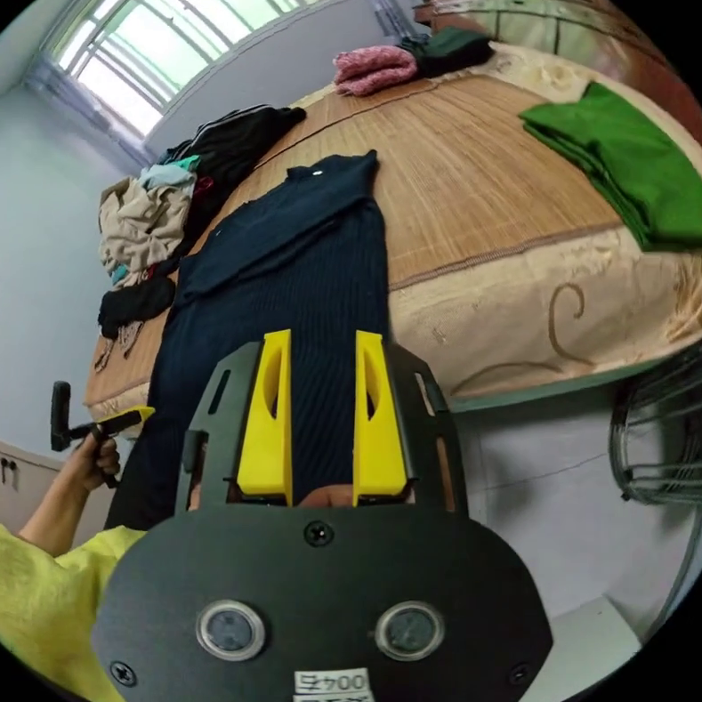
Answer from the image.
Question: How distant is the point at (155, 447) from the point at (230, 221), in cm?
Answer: 55cm

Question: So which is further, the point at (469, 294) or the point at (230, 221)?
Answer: The point at (230, 221)

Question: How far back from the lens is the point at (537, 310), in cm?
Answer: 20cm

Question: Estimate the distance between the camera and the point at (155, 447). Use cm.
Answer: 32cm

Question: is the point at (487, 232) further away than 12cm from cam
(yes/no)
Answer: Yes

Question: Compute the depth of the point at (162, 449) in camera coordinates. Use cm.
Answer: 32cm

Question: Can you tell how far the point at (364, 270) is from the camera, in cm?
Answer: 27cm

